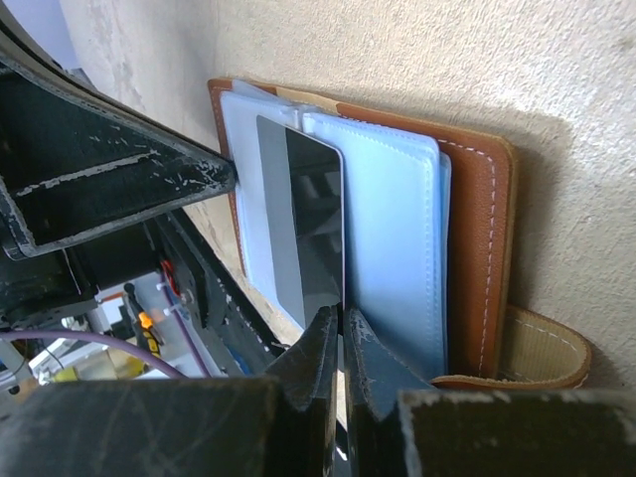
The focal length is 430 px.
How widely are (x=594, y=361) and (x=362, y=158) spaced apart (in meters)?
0.07

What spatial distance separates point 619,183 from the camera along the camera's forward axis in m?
0.07

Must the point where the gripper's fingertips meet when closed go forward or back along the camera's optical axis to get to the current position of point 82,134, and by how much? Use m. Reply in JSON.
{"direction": "forward", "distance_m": 0.023}

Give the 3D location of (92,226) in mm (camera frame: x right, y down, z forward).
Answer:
(-89, -5, 177)

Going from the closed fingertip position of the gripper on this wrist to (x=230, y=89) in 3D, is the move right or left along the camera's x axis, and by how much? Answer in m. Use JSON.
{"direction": "left", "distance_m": 0.044}

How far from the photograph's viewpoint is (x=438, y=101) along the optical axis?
99 mm

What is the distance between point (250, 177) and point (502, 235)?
0.12 metres

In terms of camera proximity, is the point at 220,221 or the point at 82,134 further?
the point at 220,221

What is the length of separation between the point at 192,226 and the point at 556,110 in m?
0.31

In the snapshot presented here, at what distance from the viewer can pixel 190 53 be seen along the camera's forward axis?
218 millimetres

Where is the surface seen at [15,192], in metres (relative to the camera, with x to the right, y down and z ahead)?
(-0.108, -0.016, 0.160)

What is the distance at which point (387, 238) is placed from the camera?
4.43 inches

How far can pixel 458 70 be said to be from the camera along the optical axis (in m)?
0.09

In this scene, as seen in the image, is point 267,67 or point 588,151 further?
point 267,67

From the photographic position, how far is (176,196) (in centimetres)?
18.7

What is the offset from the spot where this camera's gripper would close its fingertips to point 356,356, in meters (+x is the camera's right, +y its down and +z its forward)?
(0.000, -0.002, -0.051)

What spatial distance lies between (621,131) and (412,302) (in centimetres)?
6.1

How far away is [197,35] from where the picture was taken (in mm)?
203

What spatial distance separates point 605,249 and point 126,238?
0.37 meters

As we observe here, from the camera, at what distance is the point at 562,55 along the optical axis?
0.238ft

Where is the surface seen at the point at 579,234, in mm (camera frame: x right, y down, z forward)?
(51, -1, 81)

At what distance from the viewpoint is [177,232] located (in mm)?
362

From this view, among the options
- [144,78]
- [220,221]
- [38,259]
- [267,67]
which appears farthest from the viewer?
[38,259]

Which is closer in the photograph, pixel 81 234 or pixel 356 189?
pixel 356 189

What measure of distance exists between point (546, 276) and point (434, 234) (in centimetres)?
2.6

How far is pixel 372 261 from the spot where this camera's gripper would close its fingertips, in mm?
34

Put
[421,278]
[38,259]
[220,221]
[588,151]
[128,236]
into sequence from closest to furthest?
[588,151]
[421,278]
[220,221]
[38,259]
[128,236]
